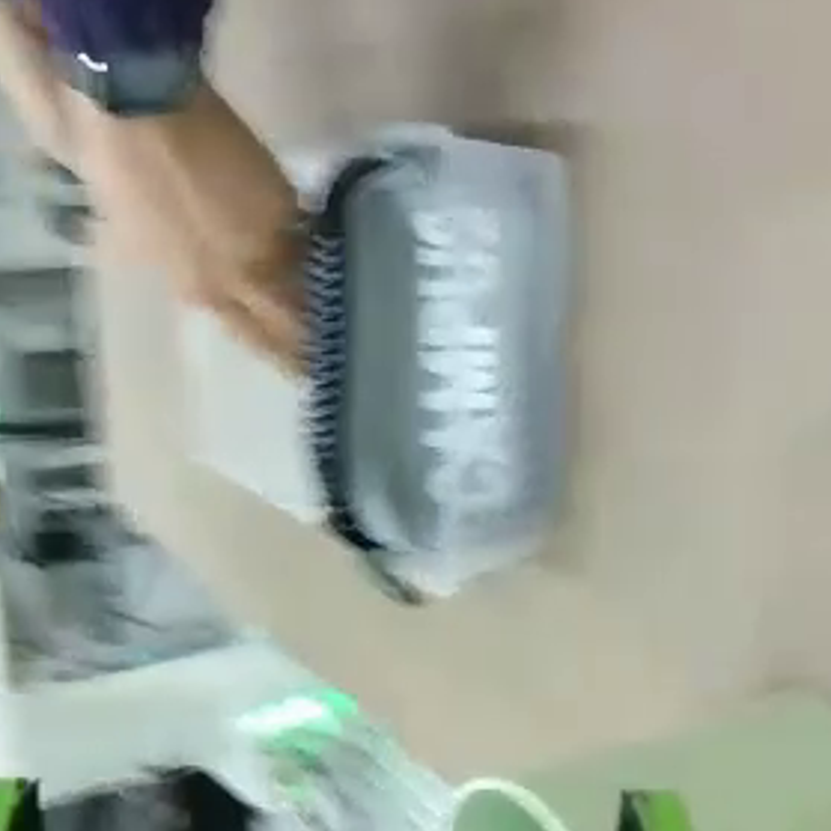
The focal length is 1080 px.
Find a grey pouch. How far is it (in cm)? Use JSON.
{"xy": [436, 233], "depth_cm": 49.8}
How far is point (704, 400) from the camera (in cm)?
42.4
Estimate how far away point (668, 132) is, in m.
0.416
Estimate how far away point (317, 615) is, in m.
0.780
